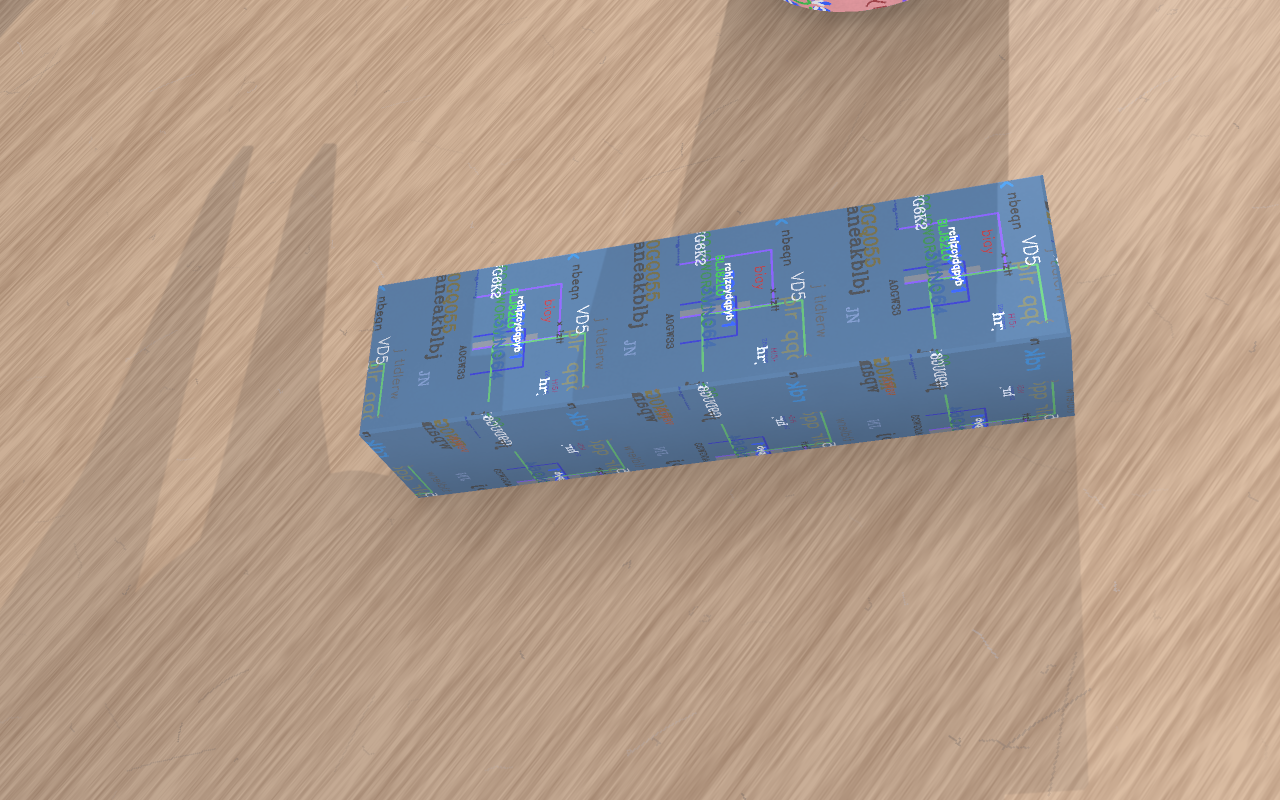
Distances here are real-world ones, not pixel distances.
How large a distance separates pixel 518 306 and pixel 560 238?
0.07 m

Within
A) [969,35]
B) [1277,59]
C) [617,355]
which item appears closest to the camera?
[617,355]

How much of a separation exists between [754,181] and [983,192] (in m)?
0.09

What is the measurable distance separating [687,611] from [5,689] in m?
0.20

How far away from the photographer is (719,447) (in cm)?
36.4

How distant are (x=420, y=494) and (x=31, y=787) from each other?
131 millimetres

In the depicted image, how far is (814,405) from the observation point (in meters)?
0.34

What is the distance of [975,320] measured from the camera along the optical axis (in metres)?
0.33

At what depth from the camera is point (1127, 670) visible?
1.030ft

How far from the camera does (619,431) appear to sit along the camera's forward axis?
357mm

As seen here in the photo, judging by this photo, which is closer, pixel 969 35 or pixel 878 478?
pixel 878 478

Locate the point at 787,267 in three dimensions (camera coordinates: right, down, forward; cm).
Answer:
(3.7, -3.3, 34.7)

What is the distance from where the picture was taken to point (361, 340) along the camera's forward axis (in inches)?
16.80

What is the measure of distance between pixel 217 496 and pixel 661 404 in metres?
0.15

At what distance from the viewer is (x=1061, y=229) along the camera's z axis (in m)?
0.38

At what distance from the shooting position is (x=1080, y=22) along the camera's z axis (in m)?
0.41

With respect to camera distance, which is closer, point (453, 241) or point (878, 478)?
point (878, 478)

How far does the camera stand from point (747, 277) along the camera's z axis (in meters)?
0.35

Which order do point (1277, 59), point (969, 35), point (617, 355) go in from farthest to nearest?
point (969, 35)
point (1277, 59)
point (617, 355)

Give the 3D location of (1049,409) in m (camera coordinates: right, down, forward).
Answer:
(0.101, 0.002, 0.345)

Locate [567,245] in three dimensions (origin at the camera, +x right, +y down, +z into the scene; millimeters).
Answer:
(-22, -47, 422)

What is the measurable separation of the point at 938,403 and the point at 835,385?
27mm

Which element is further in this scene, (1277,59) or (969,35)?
(969,35)
